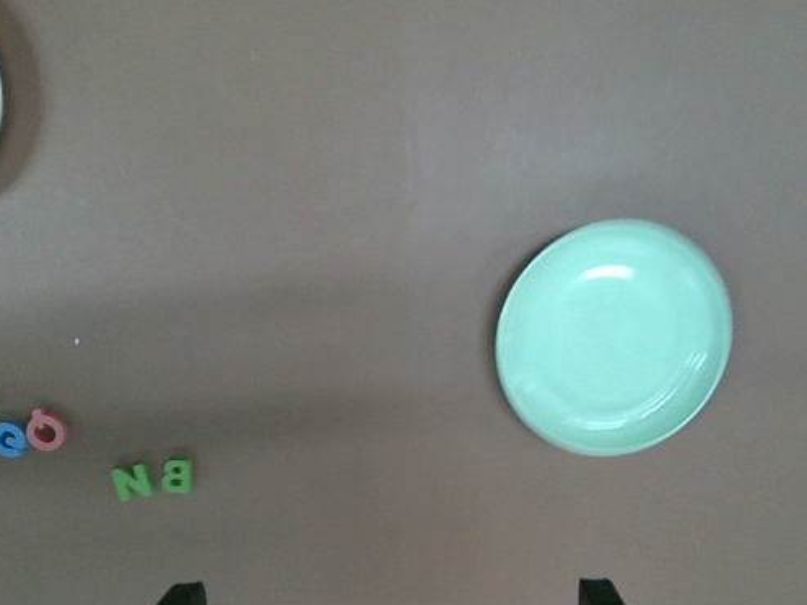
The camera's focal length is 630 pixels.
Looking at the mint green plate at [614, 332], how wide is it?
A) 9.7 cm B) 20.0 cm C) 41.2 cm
B
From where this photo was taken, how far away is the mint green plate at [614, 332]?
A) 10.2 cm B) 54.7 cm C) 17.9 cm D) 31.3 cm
B
